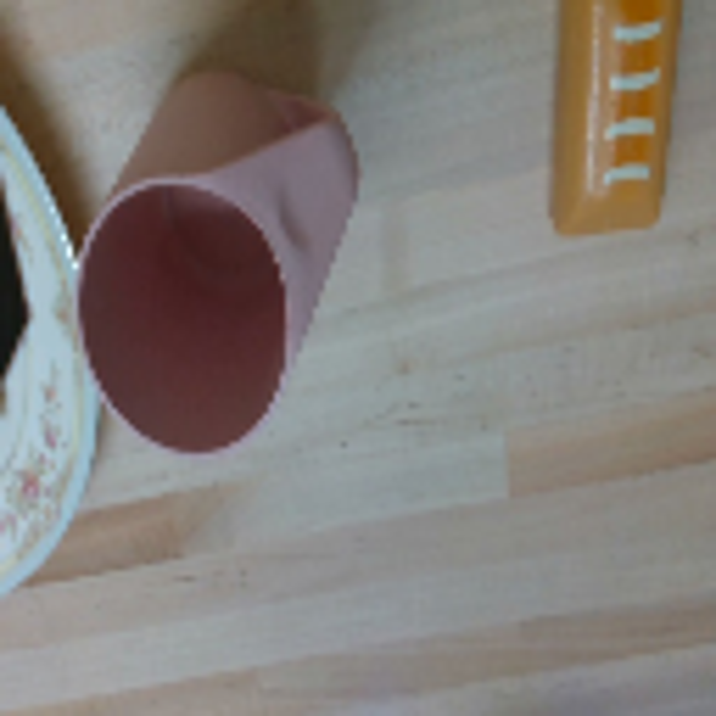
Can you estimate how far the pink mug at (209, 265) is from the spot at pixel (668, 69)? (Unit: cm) About 23.3 centimeters
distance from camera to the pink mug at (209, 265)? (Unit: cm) About 36.6 centimeters
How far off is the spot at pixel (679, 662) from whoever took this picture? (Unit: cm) About 46.0 centimeters
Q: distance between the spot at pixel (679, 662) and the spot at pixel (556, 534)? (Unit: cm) About 11.9 centimeters
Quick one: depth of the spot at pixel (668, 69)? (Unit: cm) About 31.5 centimeters
